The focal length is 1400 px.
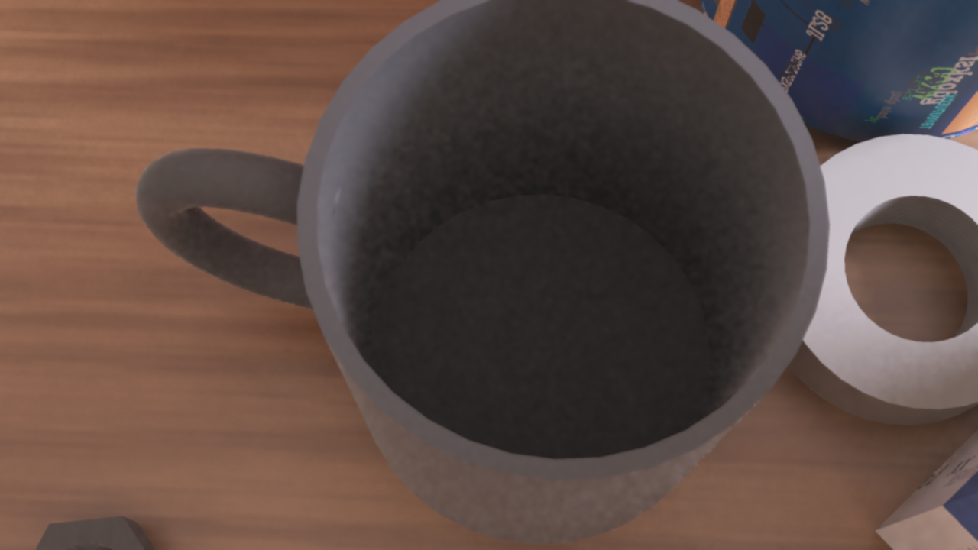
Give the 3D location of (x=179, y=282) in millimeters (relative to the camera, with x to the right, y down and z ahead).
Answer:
(-69, 2, 311)

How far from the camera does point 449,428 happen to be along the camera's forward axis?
297mm

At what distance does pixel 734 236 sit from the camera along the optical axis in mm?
260

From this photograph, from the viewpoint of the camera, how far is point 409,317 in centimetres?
30.4

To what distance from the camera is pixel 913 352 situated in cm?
28.7

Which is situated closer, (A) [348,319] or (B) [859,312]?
(A) [348,319]

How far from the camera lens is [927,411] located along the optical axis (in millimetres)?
286

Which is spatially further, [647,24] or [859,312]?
[859,312]

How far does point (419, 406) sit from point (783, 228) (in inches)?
4.03

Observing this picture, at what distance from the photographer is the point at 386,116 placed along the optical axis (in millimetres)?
234

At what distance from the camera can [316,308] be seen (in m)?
0.205

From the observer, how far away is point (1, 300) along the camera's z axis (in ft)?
1.015

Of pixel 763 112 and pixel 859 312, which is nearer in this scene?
pixel 763 112

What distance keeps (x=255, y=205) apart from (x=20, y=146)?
0.389 ft

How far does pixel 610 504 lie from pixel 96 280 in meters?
0.136

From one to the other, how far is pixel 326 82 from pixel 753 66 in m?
0.134

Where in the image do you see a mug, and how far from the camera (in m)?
[535,250], 0.308 m

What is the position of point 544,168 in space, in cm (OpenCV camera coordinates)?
(1.2, -2.3, 29.6)
